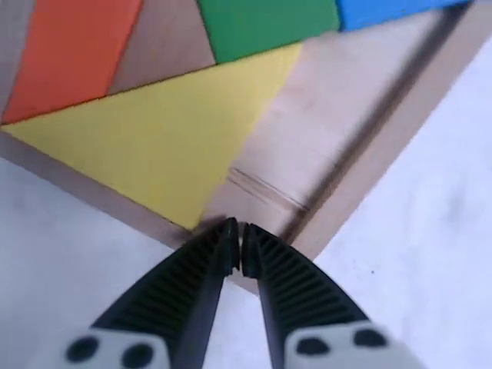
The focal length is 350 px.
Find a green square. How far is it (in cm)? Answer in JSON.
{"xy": [243, 27], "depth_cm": 11.2}
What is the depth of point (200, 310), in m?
0.095
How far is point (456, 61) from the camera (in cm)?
11.2
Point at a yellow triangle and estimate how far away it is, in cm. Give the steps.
Location: (161, 142)
Edges: (150, 85), (190, 228)
Apparent size = √((190 − 150)² + (228 − 85)²) = 148 px
Physical size ≈ 5.5 cm
Depth = focal length × physical size ÷ apparent size = 350 × 5.5 ÷ 148 = 13.0 cm
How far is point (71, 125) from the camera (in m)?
0.124
